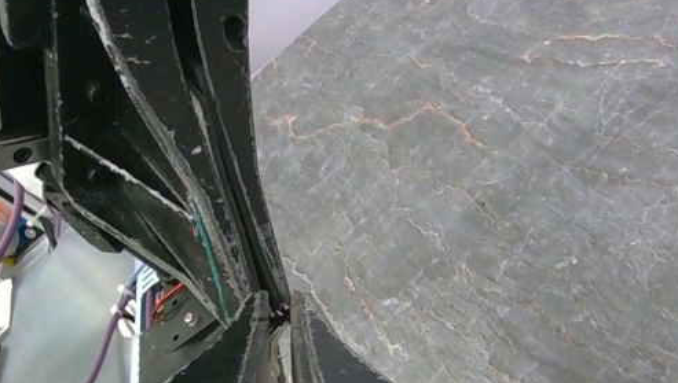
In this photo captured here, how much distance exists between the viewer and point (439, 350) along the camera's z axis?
31.8 cm

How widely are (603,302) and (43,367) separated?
0.530 metres

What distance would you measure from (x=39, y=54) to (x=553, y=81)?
12.49 inches

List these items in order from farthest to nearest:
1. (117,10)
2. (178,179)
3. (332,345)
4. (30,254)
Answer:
(30,254), (178,179), (117,10), (332,345)

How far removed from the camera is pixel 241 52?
159mm

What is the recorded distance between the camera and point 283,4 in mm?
722

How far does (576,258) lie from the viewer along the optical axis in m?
0.305

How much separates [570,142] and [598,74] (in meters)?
0.052

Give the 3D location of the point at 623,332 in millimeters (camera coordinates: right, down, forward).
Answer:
(125, 63, 268)

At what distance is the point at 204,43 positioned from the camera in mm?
151

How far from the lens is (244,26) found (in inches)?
6.28

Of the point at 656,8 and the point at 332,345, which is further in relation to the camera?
the point at 656,8

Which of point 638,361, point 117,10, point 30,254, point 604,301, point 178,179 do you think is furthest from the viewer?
point 30,254

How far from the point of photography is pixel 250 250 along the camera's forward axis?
155 millimetres

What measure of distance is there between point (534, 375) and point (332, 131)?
0.294m

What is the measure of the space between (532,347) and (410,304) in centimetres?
8.0

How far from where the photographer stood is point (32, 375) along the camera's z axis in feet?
1.887

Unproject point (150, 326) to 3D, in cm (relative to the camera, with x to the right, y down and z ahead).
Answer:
(-16.3, 11.6, 49.3)

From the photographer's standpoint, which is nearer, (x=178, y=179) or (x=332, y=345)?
(x=332, y=345)

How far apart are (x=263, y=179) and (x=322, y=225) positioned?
11.7 cm

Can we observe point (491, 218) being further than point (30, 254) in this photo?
No

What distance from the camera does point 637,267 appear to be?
0.284m

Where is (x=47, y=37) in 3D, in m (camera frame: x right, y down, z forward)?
(-0.075, -0.040, 0.150)
